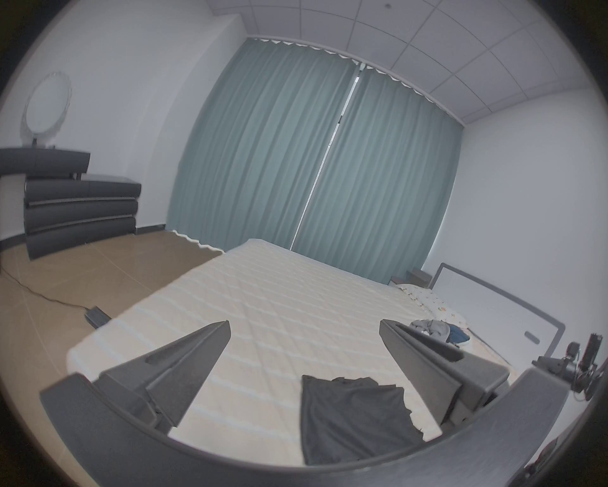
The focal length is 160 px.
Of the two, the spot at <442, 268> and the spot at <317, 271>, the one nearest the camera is the spot at <317, 271>.
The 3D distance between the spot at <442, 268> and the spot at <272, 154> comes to 228 cm.
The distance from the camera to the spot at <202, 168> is 162 cm.
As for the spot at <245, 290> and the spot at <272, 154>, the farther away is the spot at <272, 154>.
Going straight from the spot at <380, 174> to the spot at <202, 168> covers 203 cm.
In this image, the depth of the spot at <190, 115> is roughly 135 cm.
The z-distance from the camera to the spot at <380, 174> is 165 cm.
